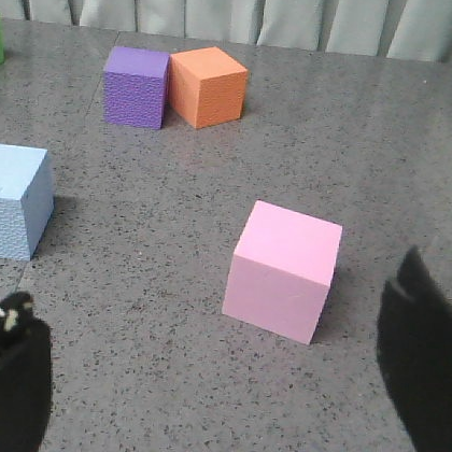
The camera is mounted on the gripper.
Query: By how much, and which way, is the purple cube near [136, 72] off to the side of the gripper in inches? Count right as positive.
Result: -2.7
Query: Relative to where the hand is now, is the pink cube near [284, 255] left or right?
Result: right
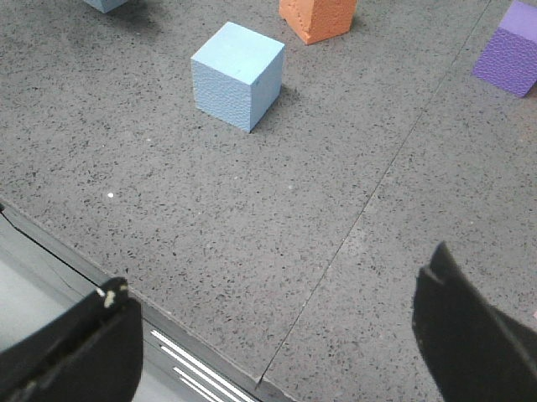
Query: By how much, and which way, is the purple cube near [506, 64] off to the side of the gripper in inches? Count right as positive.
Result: 9.4
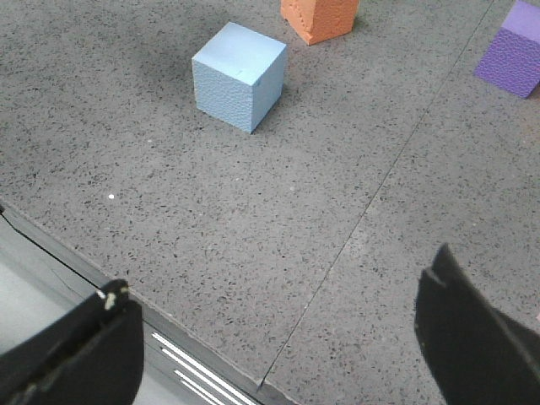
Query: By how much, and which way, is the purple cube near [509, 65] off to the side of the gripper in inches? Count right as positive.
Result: 9.4
